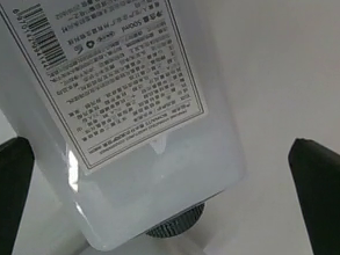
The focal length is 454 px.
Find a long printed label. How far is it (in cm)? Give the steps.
Pixel: (85, 9)
Edge pixels: (37, 79), (174, 18)
Span in pixels = sqrt((174 - 37)**2 + (79 - 18)**2) = 150 px
Physical span ~ 4.7 cm
Distance from the camera = focal length * physical span / span in pixels = 454 * 4.7 / 150 = 14.2 cm
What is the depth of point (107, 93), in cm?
15.1
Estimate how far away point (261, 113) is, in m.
0.245
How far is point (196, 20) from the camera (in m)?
0.152
